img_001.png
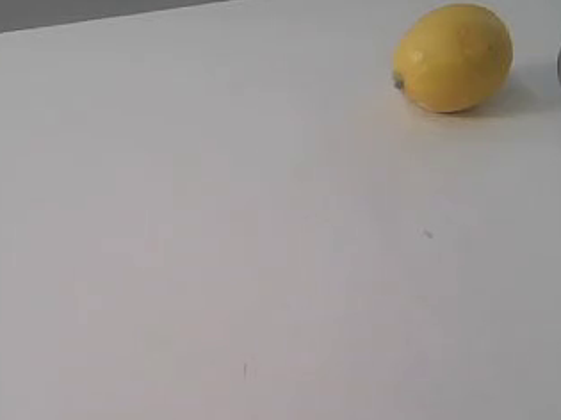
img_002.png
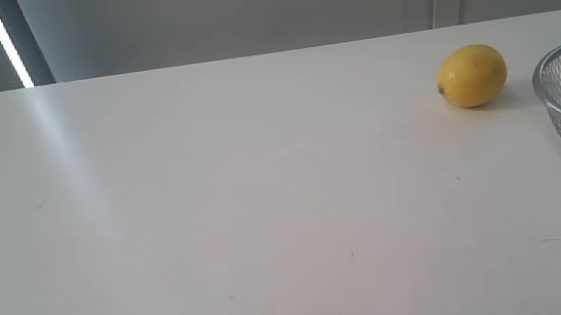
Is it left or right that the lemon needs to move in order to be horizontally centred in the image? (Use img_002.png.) left
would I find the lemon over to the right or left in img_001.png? right
